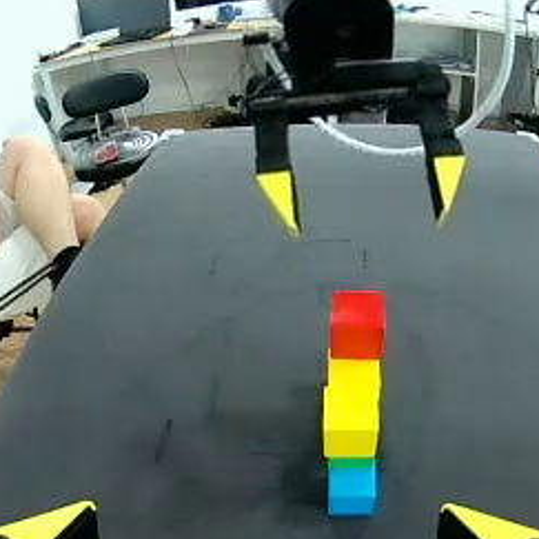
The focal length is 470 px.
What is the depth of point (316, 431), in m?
0.348
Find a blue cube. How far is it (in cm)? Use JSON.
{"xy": [349, 475], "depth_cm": 28.4}
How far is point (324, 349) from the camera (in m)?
0.404
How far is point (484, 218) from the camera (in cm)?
52.4
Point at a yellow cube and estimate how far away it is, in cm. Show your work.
Location: (349, 413)
Opposite edges: (351, 393), (351, 458)
Apparent size = 458 - 393 = 65 px
Actual size ≈ 3.7 cm
Distance from the camera = focal length · actual size / apparent size = 470 · 3.7 / 65 = 26.8 cm
